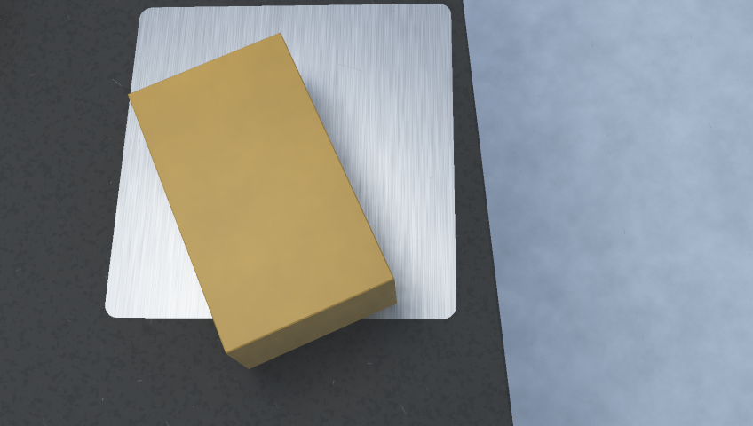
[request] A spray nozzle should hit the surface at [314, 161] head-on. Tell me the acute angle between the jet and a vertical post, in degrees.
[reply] 0
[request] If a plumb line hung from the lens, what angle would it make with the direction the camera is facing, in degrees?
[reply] 18
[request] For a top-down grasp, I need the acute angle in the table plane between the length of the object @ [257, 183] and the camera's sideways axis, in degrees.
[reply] 66
